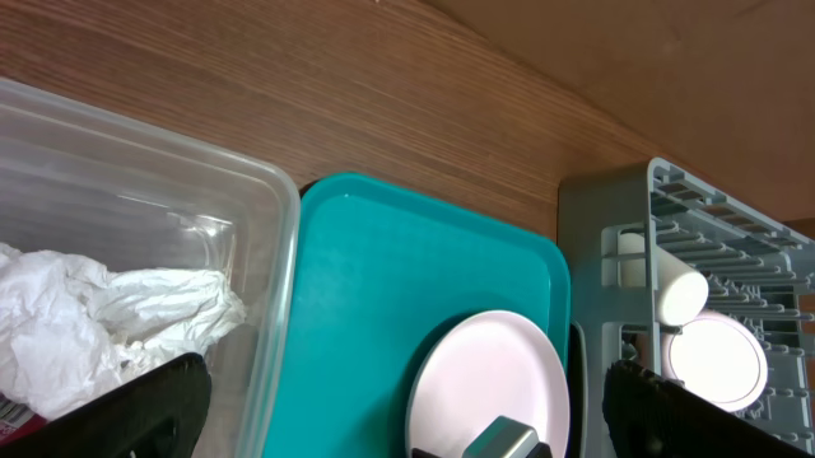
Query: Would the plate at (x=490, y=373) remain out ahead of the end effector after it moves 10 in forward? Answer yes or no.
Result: no
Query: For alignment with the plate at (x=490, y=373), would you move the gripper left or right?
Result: right
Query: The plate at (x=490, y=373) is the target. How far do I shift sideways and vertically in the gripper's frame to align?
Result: right 3.0 in; down 8.5 in
